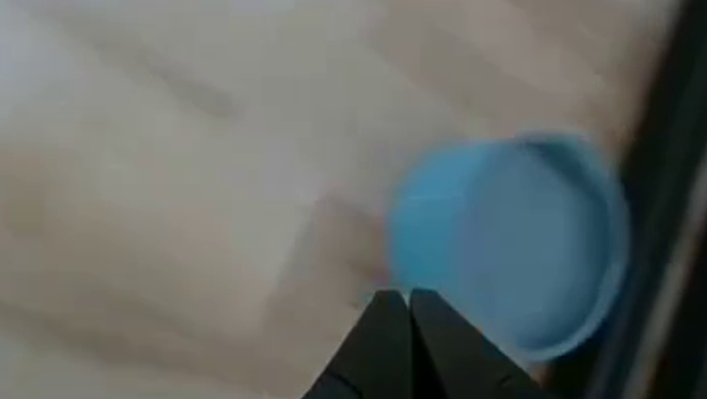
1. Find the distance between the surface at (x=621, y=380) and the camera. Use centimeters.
Around 23.6 centimeters
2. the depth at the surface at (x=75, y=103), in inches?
Around 6.1 inches
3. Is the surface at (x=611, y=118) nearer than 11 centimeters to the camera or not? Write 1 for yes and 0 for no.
0
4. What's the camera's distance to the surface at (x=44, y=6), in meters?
Around 0.150 meters
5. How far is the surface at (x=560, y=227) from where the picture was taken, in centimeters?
Around 22.4 centimeters
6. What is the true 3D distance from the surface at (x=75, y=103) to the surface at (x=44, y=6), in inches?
Around 0.9 inches
